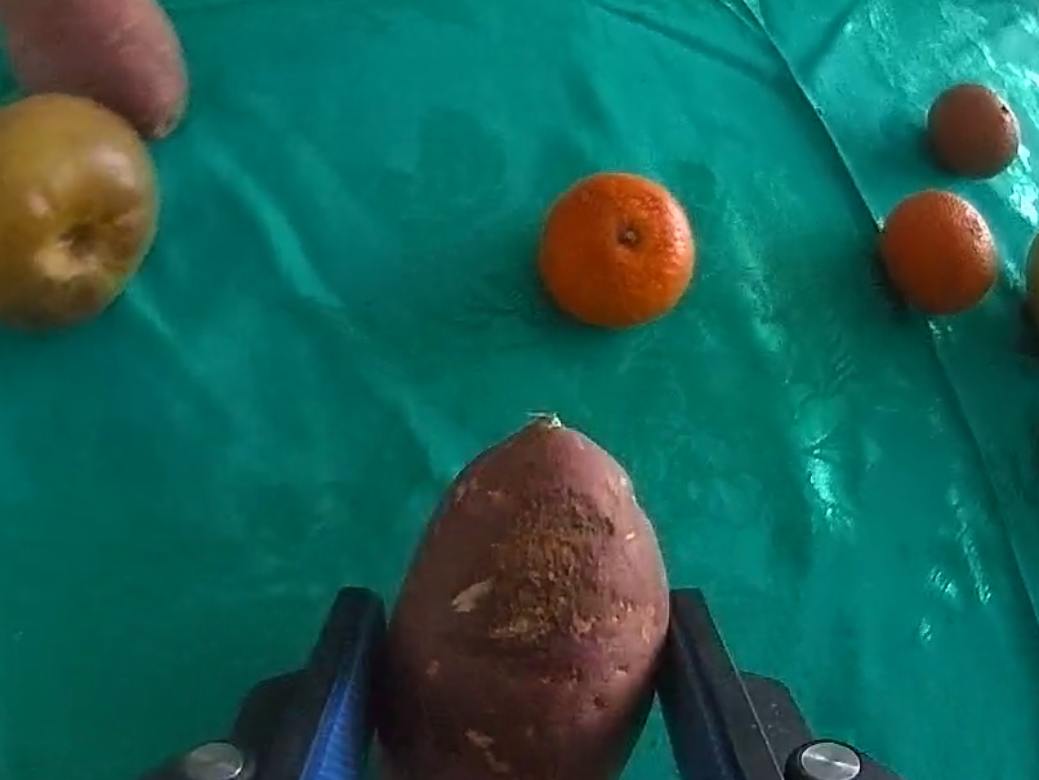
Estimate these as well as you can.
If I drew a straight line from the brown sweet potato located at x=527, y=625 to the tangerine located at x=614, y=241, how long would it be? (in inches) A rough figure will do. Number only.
3
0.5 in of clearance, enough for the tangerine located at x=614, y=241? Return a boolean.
False
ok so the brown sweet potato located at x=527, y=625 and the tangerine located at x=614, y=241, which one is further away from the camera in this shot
tangerine
